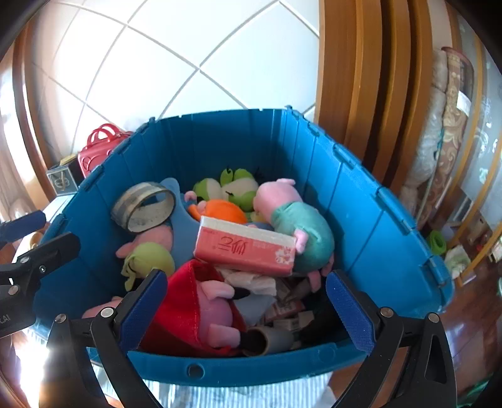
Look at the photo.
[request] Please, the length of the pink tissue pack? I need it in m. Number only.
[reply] 0.109
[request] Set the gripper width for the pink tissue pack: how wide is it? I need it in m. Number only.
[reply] 0.048
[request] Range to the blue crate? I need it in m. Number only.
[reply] 0.161
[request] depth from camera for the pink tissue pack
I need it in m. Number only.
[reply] 0.198
